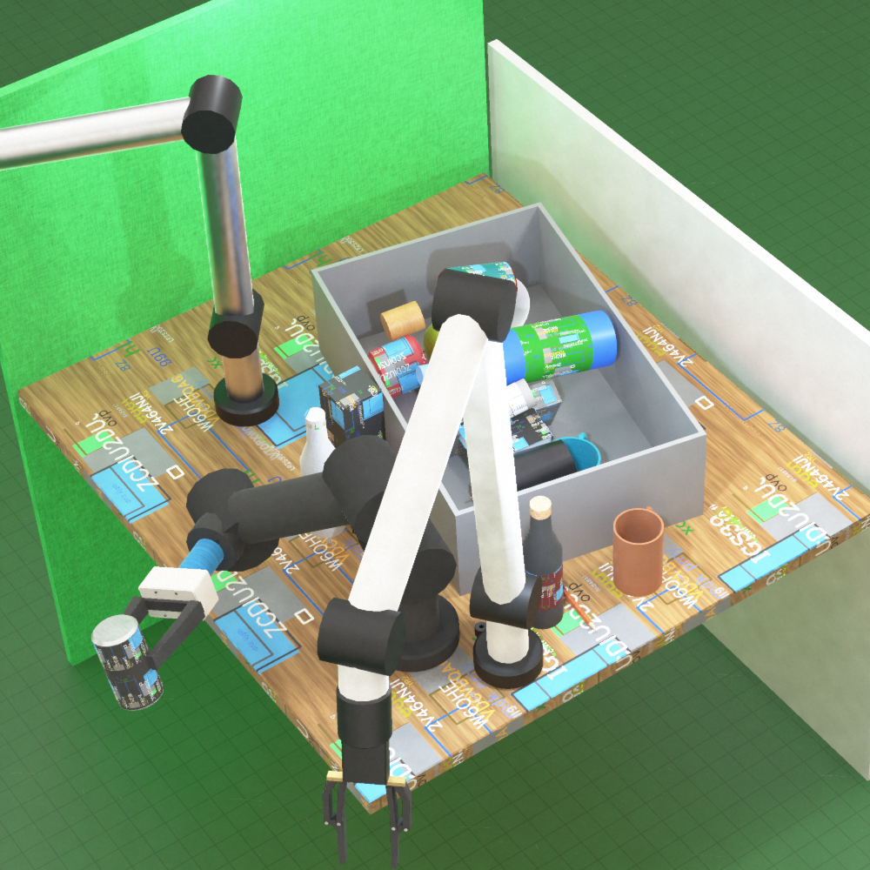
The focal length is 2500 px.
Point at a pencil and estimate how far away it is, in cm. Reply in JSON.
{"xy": [578, 608], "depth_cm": 364.6}
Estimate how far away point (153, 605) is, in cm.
350.0
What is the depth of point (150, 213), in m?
4.004
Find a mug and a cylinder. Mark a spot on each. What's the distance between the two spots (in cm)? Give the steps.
Mug: pixel (638, 552), depth ~ 360.3 cm
Cylinder: pixel (403, 321), depth ~ 394.8 cm
Difference in the image plane ~ 48.9 cm
Depth difference = 394.8 - 360.3 = 34.5 cm
Distance = sqrt(difference in the image plane**2 + depth difference**2) = sqrt(48.9**2 + 34.5**2) = 59.8 cm
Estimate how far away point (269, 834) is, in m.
4.230
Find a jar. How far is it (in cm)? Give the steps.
Position in the image: (398, 364)
Edge pixels: (390, 343), (411, 390)
Span in the image = sqrt((411 - 390)**2 + (390 - 343)**2) = 51 px
Real span ~ 8.1 cm
Depth = focal length * real span / span in the image = 2500 * 8.1 / 51 = 397.1 cm
